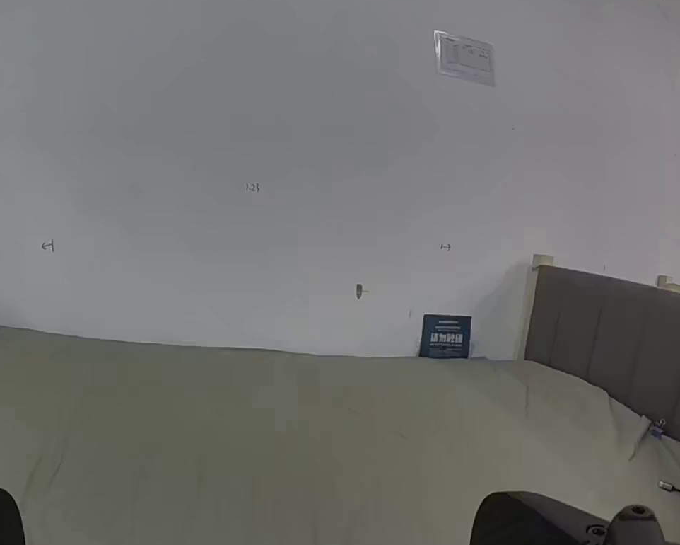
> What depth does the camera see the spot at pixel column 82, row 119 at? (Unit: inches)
~39.3 inches
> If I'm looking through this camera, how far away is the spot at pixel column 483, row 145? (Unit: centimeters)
~125.3 centimeters
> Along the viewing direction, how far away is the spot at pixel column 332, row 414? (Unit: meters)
~0.743 meters
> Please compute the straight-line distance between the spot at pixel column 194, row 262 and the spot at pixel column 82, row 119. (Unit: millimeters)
~582 millimeters
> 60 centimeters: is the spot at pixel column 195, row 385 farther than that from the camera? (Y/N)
Y
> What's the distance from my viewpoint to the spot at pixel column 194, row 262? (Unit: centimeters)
~111.2 centimeters
